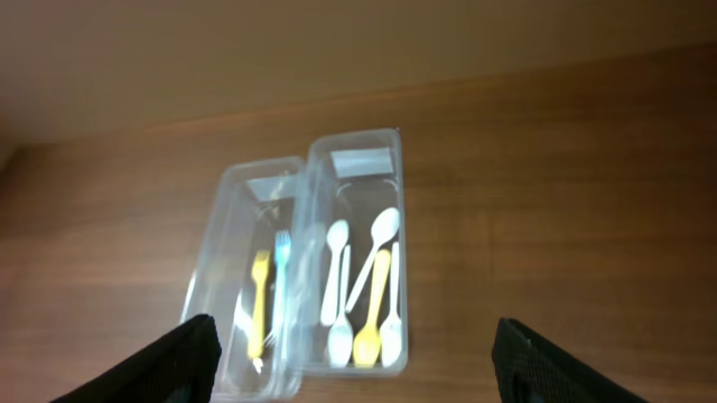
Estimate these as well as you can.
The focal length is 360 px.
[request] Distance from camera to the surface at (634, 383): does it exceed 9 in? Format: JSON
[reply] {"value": true}
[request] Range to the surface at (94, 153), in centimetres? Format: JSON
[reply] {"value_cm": 82.7}
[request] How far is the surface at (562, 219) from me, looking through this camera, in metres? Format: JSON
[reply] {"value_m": 0.490}
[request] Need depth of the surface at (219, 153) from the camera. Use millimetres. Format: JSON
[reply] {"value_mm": 725}
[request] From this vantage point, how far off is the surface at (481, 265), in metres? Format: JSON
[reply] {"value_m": 0.482}
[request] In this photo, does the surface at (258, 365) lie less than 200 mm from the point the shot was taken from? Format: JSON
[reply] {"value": false}
